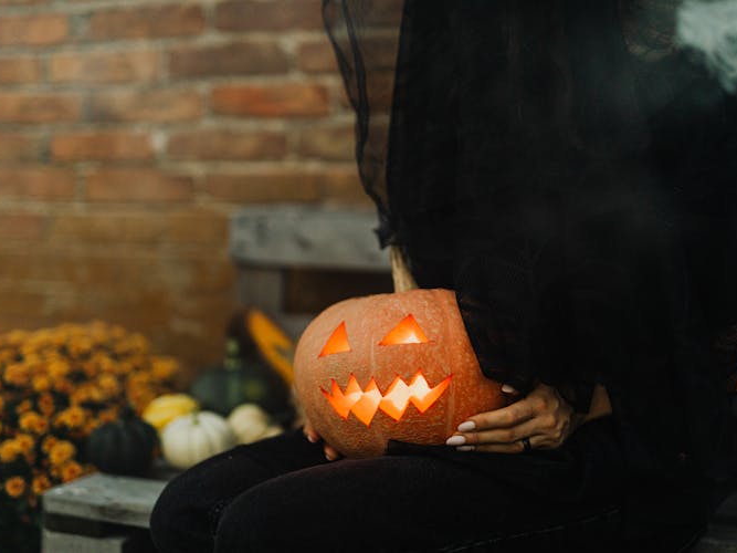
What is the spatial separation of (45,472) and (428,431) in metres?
0.90

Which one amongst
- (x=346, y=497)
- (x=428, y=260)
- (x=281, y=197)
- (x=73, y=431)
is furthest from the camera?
(x=281, y=197)

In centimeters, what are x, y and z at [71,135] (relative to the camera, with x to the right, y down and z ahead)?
(-77, -36, 239)

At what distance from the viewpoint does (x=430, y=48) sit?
1452 millimetres

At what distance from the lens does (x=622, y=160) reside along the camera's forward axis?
1136 mm

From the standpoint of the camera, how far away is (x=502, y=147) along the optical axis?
1.21 meters

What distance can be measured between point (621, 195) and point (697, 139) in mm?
152

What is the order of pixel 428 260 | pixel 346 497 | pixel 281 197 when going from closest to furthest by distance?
1. pixel 346 497
2. pixel 428 260
3. pixel 281 197

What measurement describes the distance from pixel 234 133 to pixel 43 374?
74 cm

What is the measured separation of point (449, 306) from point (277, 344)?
902 mm

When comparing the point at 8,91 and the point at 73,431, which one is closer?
the point at 73,431

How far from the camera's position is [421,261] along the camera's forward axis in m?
1.40

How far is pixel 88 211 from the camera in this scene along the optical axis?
2.39m

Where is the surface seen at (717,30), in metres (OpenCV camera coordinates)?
(0.46, -0.32, 1.22)

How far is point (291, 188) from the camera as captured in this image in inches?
87.5

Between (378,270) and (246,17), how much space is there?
0.73 meters

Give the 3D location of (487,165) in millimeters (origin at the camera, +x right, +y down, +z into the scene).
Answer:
(157, -146, 1220)

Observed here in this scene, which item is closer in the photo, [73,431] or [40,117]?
[73,431]

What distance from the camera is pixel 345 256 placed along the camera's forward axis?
1960 mm

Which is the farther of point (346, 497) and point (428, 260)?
point (428, 260)

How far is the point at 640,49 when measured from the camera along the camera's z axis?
1210 millimetres

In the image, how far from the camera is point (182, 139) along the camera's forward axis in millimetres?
2296

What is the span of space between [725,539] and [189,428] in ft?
3.21
